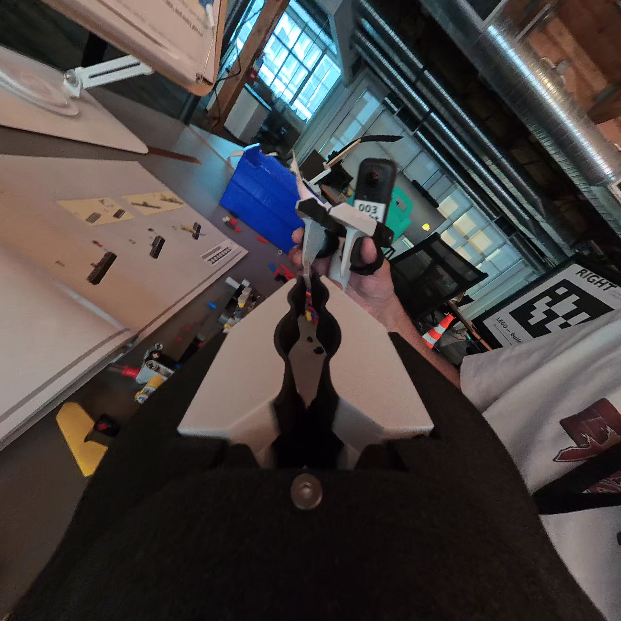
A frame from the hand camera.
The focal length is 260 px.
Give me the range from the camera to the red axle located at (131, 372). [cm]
It's 16.0 cm away.
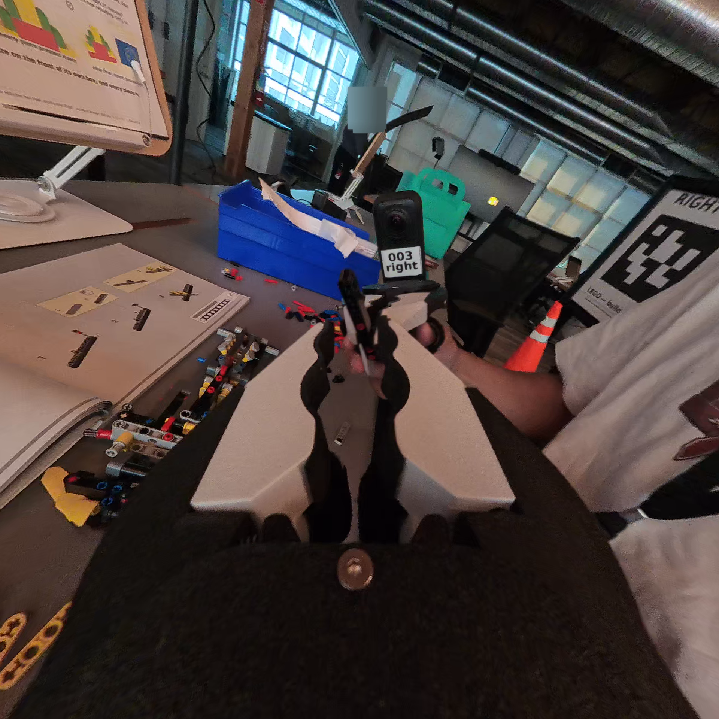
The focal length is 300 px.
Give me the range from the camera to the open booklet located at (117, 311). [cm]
It's 32.4 cm away.
